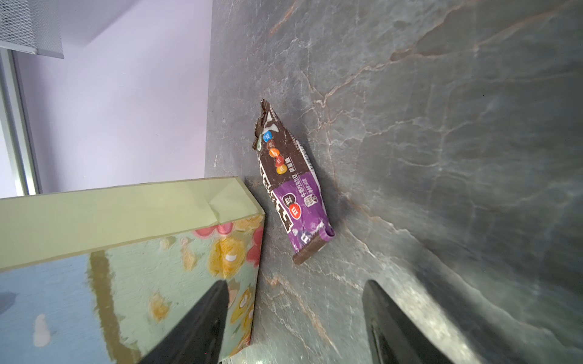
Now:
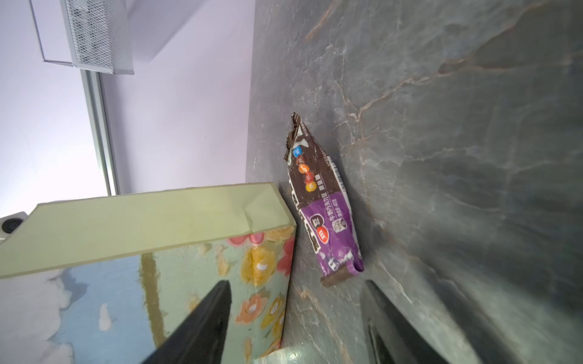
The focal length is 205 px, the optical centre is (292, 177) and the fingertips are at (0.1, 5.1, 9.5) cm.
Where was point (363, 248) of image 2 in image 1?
[331, 220]
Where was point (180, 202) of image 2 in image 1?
[134, 198]
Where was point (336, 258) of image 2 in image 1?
[308, 231]
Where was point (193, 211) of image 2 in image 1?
[151, 206]
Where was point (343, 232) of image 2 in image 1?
[315, 205]
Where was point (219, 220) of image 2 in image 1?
[182, 214]
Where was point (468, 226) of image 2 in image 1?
[416, 181]
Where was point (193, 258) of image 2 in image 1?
[154, 253]
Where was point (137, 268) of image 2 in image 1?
[84, 269]
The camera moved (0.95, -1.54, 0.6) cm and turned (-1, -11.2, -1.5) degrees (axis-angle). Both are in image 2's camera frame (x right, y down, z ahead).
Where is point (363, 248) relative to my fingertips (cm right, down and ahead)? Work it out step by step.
Same point in image 1: (331, 220)
Lens distortion: small, but non-square pixels can throw off triangulation
Estimated depth ≈ 13.5 cm
Right of the camera ≈ 4.6 cm
Down from the camera ≈ 4.4 cm
From the fingertips = (right, down, depth) − fingertips = (4.6, 4.4, 13.5) − (0.1, 5.1, 9.5) = (4.5, -0.7, 4.0) cm
Is that point where the fingertips would close? no
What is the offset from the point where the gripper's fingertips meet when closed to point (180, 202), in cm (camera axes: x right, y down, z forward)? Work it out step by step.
Same point in image 1: (134, 198)
Lens distortion: small
With the camera's turn undone = (134, 198) rotated by (1, 11.2, 1.5) degrees = (190, 189)
Parallax in y = 189 − 202 = -13 px
Pixels from centre = 189 − 177 = 12 px
Depth = (focal length × move down − pixels from centre × move ahead) ÷ parallax = (205 × (-1.54) − 12 × 0.6) ÷ (-13) = (-315.7 − 7.2) ÷ (-13) = -322.9 ÷ (-13) = 24.8 cm
Right of the camera ≈ -13.7 cm
Down from the camera ≈ 2.9 cm
From the fingertips = (right, down, depth) − fingertips = (-13.7, 2.9, 24.8) − (0.1, 5.1, 9.5) = (-13.8, -2.2, 15.3) cm
Is that point where the fingertips would close? no
